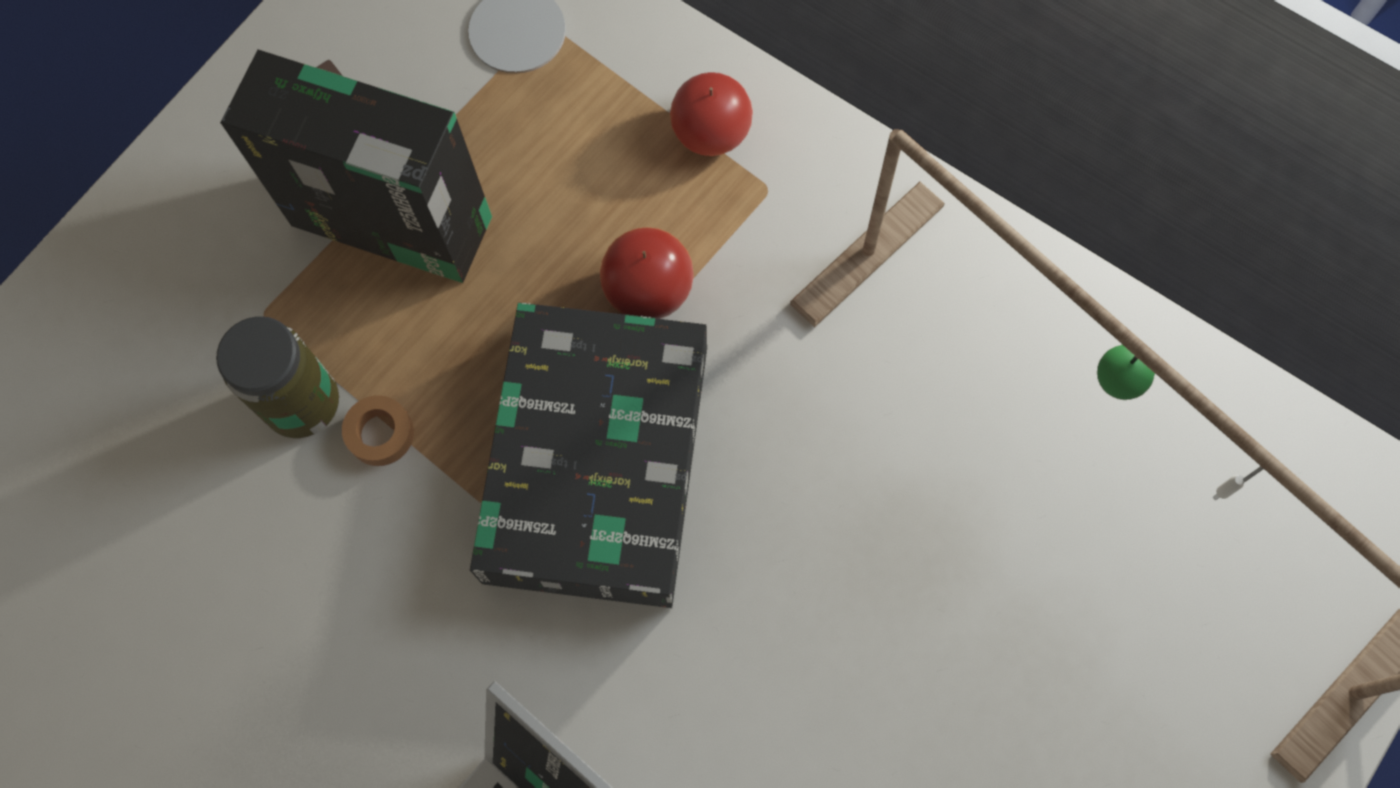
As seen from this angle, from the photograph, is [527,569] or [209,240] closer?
[527,569]

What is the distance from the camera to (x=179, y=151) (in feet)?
4.155

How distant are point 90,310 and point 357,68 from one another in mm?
316

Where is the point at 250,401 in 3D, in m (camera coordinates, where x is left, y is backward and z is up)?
(0.342, -1.082, -0.006)

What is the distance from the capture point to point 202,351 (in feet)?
3.964

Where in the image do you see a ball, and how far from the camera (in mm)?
(1123, 374), 990 mm

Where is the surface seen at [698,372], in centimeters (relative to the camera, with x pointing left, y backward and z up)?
(0.1, -113.0, 1.7)

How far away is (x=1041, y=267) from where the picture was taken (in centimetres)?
98.4

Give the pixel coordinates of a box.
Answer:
(591, 455)

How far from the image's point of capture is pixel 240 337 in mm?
1076

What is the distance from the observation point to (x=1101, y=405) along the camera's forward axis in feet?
3.879

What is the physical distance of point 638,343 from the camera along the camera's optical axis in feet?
3.735

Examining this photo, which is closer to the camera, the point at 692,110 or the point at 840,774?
the point at 840,774

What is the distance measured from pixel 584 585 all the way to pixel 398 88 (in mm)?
501

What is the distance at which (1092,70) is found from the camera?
1322mm

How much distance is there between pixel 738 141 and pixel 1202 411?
46.7cm

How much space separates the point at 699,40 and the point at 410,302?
0.355 m

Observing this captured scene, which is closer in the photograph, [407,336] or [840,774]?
[840,774]

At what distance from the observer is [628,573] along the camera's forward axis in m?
1.082
